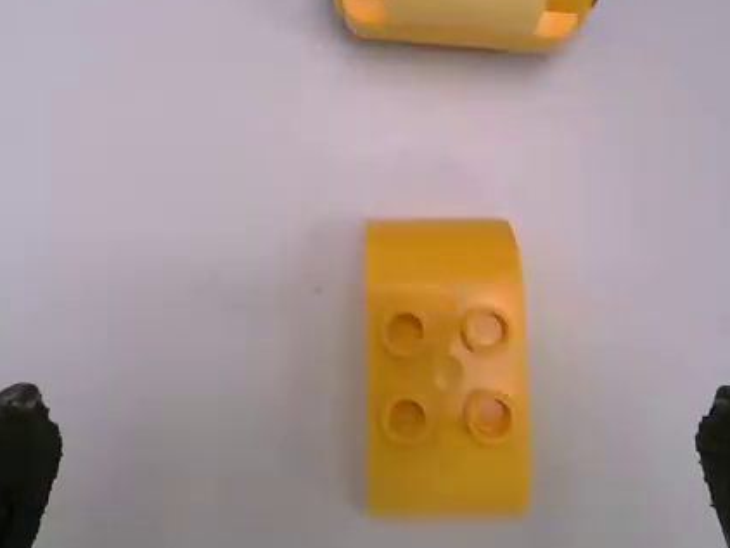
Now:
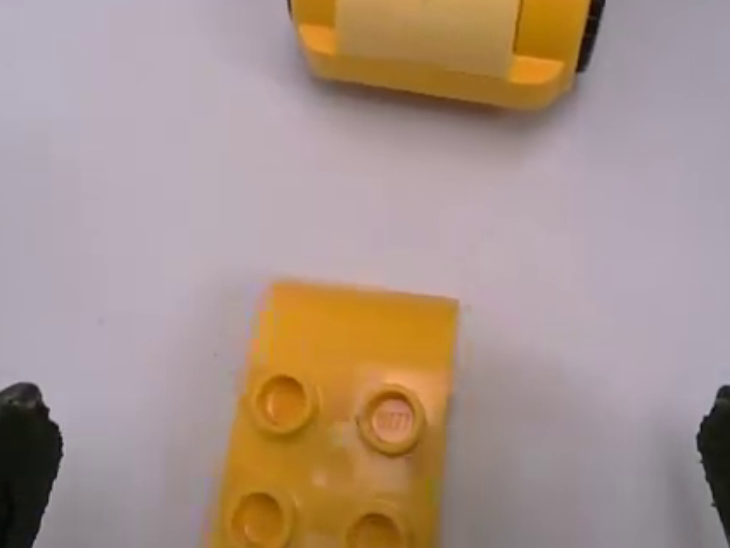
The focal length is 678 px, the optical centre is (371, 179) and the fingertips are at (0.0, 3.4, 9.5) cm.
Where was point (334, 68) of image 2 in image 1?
[377, 31]
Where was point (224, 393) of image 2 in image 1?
[328, 319]
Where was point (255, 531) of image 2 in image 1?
[401, 426]
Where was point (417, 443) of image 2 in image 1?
[507, 341]
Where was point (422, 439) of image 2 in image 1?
[510, 337]
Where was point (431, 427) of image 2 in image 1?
[515, 327]
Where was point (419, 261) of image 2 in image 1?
[466, 189]
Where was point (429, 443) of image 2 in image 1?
[515, 339]
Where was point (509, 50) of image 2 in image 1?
[540, 11]
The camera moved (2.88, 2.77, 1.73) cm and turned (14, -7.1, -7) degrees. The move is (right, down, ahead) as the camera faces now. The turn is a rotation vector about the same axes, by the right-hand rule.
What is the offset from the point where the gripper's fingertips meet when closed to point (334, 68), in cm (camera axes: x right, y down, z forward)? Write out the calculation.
Match in image 1: (377, 31)
Lens distortion: small
Without the rotation = (377, 31) rotated by (-14, 7.1, 7) degrees = (468, 205)
Disparity in y = 205 − 68 = 137 px
Pixels from centre = 205 − 179 = 26 px
Depth = (focal length × move down − pixels from centre × move ahead) / disparity = (678 × 2.77 − 26 × 1.73) / 137 = (1878.06 − 44.98) / 137 = 1833.08 / 137 = 13.4 cm
Right of the camera = (x − centre x) × depth / focal length = (334 − 371) × 13.4 / 678 = -0.7 cm
Down from the camera = (y − centre y) × depth / focal length = (68 − 179) × 13.4 / 678 = -2.2 cm
From the fingertips = (right, down, depth) − fingertips = (-0.7, -2.2, 13.4) − (0.0, 3.4, 9.5) = (-0.7, -5.6, 3.9) cm
Between the fingers? no
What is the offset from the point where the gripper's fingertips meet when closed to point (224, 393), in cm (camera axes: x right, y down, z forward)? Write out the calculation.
Match in image 1: (328, 319)
Lens distortion: small
Without the rotation = (328, 319) rotated by (-14, 7.1, 7) degrees = (383, 502)
Disparity in x = 383 − 224 = 159 px
Pixels from centre = 383 − 371 = 12 px
Depth = (focal length × move right − pixels from centre × move ahead) / disparity = (678 × 2.88 − 12 × 1.73) / 159 = (1952.64 − 20.76) / 159 = 1931.88 / 159 = 12.2 cm
Right of the camera = (x − centre x) × depth / focal length = (224 − 371) × 12.2 / 678 = -2.6 cm
Down from the camera = (y − centre y) × depth / focal length = (393 − 179) × 12.2 / 678 = 3.9 cm
From the fingertips = (right, down, depth) − fingertips = (-2.6, 3.9, 12.2) − (0.0, 3.4, 9.5) = (-2.6, 0.5, 2.7) cm
Between the fingers? no
